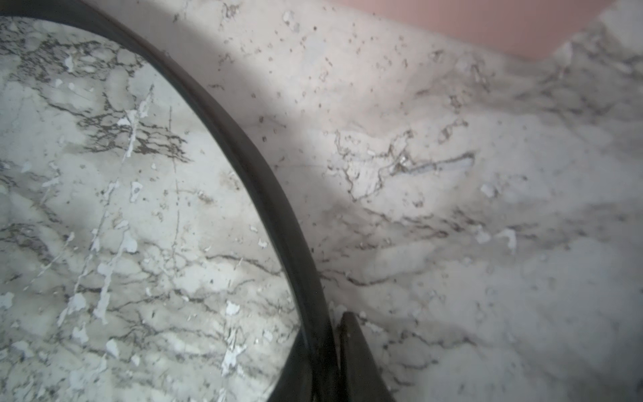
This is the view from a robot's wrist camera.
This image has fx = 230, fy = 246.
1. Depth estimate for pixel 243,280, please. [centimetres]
10.6 cm
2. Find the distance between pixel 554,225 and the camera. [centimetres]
9.2 cm
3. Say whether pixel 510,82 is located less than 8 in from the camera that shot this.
yes
